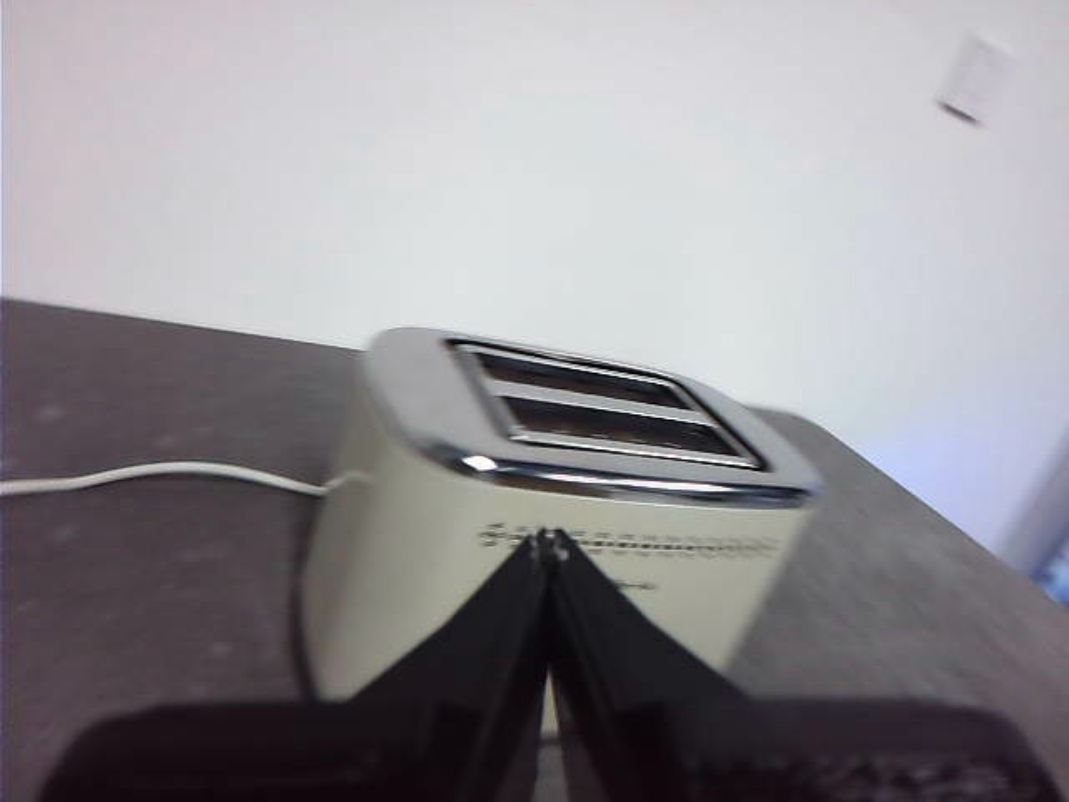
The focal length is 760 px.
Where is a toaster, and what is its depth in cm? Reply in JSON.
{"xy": [480, 443], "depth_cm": 32.2}
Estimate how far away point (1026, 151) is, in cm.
102.9
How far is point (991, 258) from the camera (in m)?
1.10
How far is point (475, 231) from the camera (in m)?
0.84
